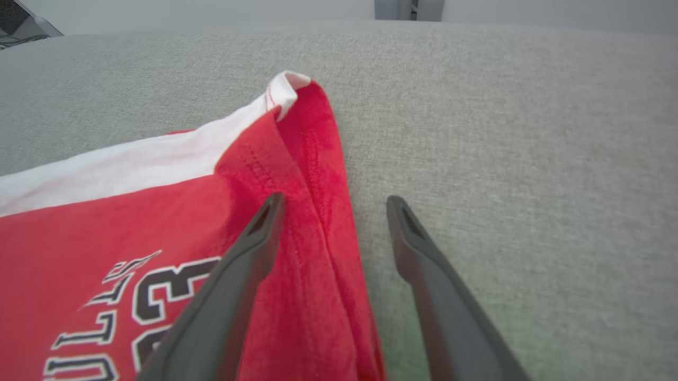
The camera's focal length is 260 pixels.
Estimate depth: the spot at pixel (392,280). (in centimeters)
Answer:
~10.1 cm
closer to camera: the spot at pixel (533,61) or the spot at pixel (388,338)?
Answer:
The spot at pixel (388,338)
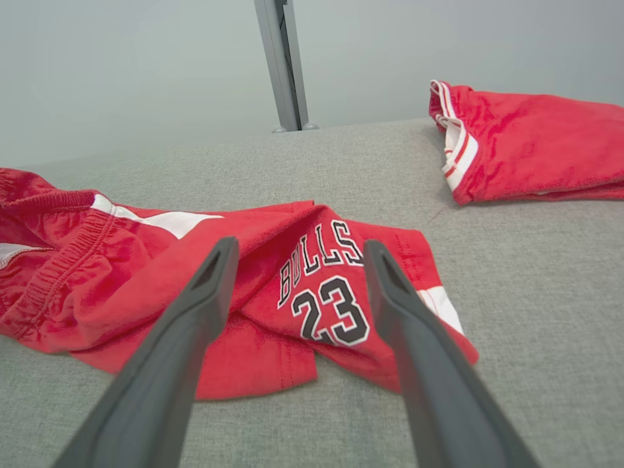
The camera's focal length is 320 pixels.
Estimate depth: the spot at pixel (385,158). (in centimeters)
Answer:
~32.0 cm
closer to camera: the spot at pixel (414,227) or the spot at pixel (470,33)?
Answer:
The spot at pixel (414,227)
